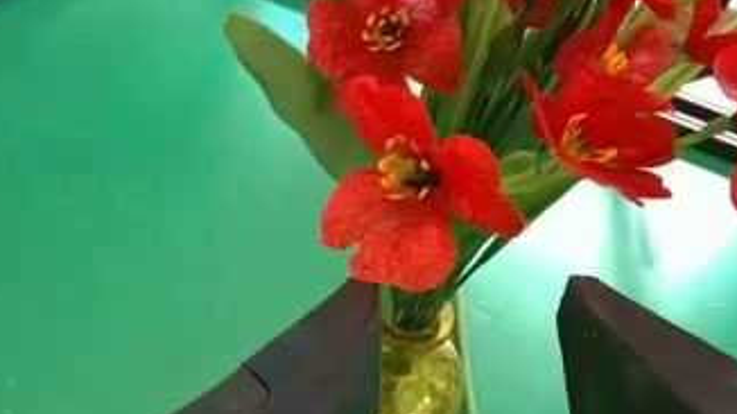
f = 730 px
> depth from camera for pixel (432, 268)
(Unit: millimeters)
Pixel (432, 268) sits about 125 mm away.
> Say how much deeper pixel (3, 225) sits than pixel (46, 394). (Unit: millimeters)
My estimate is 70 mm.
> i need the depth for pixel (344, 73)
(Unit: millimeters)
Depth: 144 mm.
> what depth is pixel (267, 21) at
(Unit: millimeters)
That's 665 mm.
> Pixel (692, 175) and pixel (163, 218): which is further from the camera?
Pixel (692, 175), it's more distant.
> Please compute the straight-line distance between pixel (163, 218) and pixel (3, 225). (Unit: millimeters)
87 mm
